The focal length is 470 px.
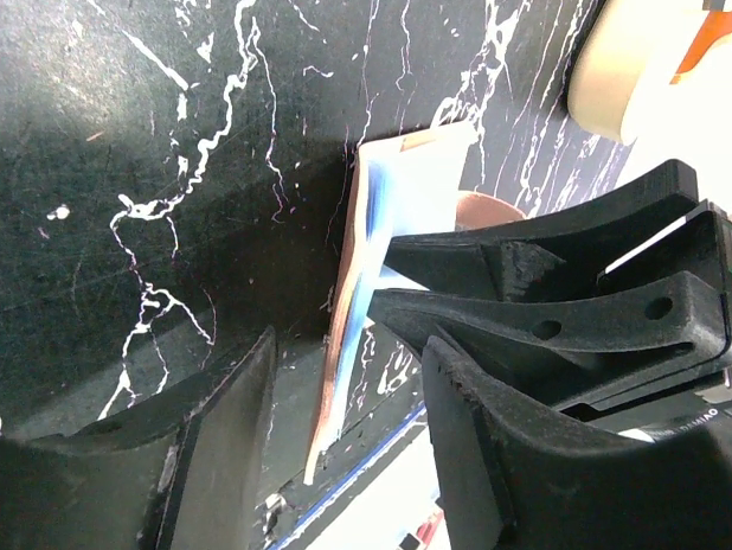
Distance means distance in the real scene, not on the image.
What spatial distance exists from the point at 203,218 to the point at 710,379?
0.151 m

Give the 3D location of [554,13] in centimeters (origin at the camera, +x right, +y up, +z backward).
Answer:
(10.2, 14.2, -25.4)

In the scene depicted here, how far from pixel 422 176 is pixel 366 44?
75 millimetres

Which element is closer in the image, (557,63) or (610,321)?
(610,321)

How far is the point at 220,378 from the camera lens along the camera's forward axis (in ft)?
0.329

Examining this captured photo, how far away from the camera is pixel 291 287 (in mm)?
186

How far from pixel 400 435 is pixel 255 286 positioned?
0.960 feet

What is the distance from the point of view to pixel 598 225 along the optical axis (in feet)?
0.561

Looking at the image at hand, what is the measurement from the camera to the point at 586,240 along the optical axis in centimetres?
17.6

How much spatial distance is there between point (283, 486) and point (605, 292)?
21.1 cm

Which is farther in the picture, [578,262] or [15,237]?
[578,262]

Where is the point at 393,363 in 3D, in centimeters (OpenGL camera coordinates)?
(1.9, -6.1, -31.9)

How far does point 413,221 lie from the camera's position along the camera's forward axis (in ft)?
0.745

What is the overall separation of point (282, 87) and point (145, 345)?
8.9 cm

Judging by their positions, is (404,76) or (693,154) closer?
(404,76)

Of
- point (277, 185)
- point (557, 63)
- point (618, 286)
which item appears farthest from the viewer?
point (557, 63)

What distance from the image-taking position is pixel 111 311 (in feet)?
0.414

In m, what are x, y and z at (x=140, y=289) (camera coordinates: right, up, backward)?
(-0.064, -0.004, -0.130)

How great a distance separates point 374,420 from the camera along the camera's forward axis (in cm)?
35.0

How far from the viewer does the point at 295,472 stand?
281 millimetres

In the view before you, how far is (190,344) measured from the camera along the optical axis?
15.6 centimetres

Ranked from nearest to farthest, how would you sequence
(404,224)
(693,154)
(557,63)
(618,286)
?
(618,286), (404,224), (557,63), (693,154)

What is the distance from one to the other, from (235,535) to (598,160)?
53.3cm
